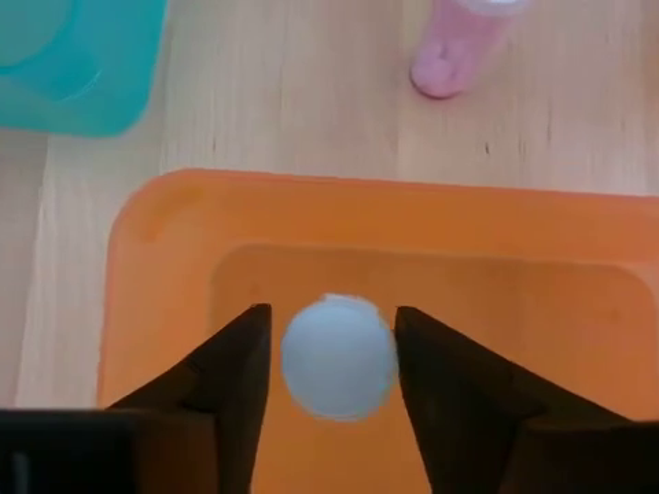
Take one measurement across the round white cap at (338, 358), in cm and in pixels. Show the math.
Real span: about 2.5 cm
Edge pixels: (282, 358), (396, 358)
Apparent span = 396 - 282 = 114 px
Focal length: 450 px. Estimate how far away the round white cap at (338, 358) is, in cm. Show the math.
Depth = focal length * real span / apparent span = 450 * 2.5 / 114 = 9.9 cm
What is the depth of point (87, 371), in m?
0.169
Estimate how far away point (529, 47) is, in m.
0.177
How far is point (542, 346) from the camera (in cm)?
16.3
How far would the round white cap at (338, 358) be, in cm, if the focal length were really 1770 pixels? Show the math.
Depth = focal length * real span / apparent span = 1770 * 2.5 / 114 = 38.8 cm
